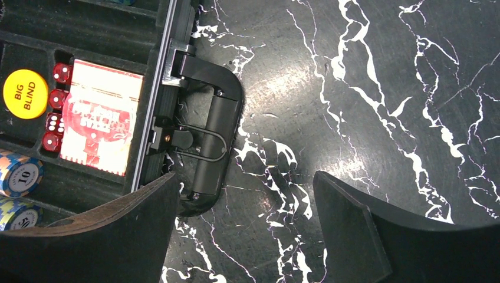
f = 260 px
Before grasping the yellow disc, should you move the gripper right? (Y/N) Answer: N
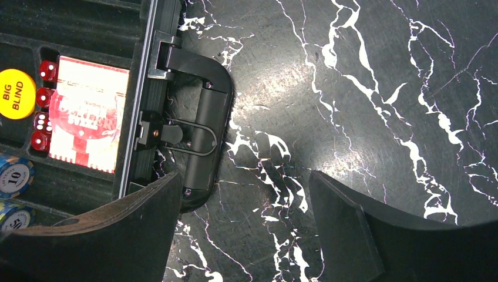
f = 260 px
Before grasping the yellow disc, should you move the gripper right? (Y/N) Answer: N
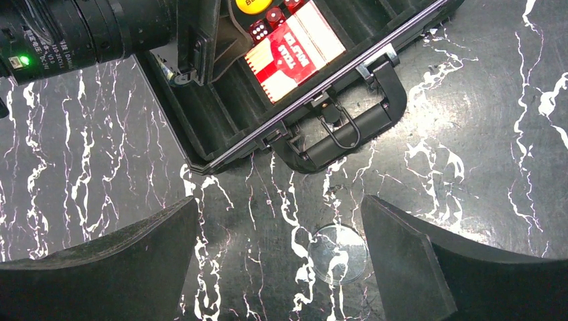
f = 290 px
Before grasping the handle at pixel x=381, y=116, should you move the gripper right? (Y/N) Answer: Y
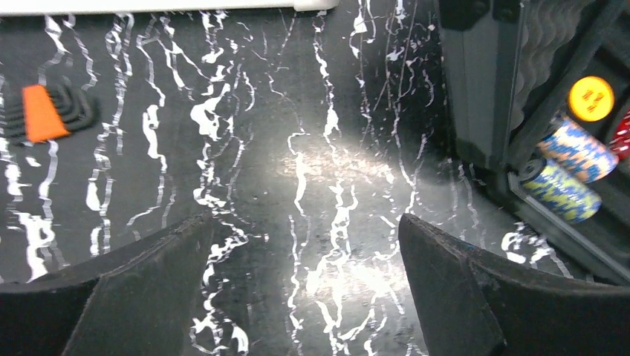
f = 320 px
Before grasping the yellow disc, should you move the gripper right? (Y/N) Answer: Y
